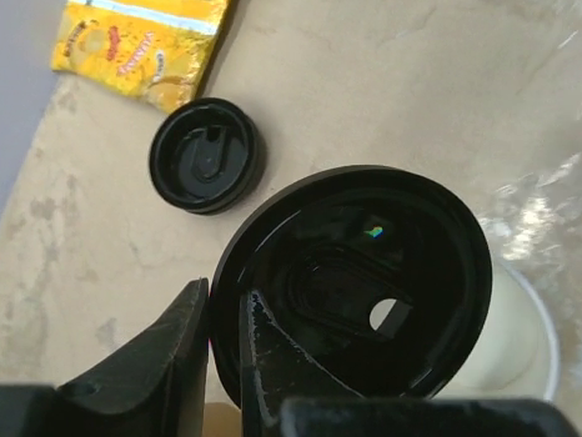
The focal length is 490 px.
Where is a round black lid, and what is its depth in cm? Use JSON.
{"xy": [366, 259], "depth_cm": 15.8}
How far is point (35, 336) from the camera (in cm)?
51.4
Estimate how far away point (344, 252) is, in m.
0.16
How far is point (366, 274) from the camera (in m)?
0.16
